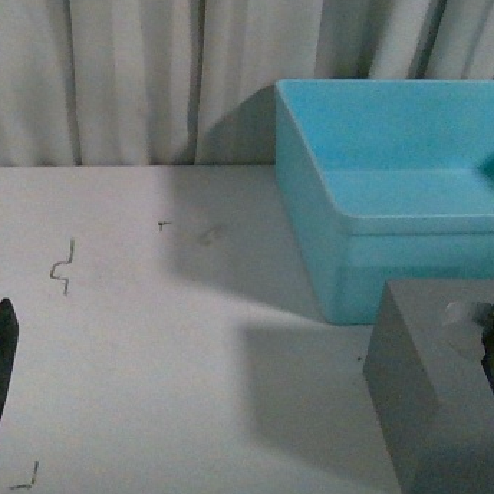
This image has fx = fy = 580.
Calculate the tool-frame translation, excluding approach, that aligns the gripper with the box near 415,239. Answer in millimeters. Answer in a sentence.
In the gripper's frame, pointing the fingers straight at the box near 415,239 calls for a shift of 141 millimeters to the right and 146 millimeters down.

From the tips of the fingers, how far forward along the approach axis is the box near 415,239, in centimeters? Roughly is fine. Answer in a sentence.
Along the gripper's pointing direction, the box near 415,239 lies ahead of the fingertips by 23 centimeters.

